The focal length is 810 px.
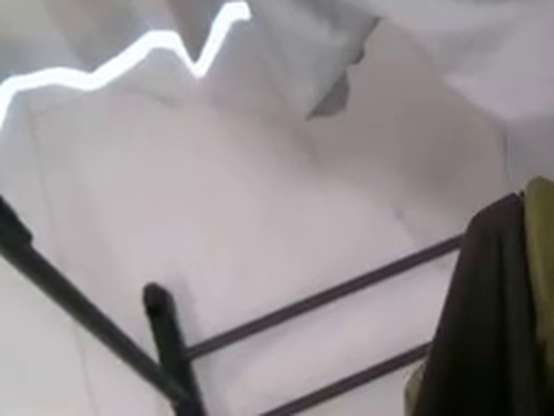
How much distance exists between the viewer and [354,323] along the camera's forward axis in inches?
46.77

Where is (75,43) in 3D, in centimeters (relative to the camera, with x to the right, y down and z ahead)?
(-34.0, -28.8, 152.9)

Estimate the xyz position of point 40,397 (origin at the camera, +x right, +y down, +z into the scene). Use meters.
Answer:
(-0.331, 0.276, 1.249)

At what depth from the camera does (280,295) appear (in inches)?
48.88

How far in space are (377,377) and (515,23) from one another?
2.086 feet

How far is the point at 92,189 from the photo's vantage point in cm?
143.4

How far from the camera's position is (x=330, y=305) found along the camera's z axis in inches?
47.76

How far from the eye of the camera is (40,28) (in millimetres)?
1497

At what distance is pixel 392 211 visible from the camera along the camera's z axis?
127.4 centimetres

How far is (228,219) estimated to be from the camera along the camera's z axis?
1339mm

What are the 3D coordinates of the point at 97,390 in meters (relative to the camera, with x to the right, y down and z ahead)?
(-0.250, 0.265, 1.233)

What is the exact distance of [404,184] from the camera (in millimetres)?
1295

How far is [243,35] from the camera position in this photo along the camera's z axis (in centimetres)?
154.0

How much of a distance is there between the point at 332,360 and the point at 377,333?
7.5 cm
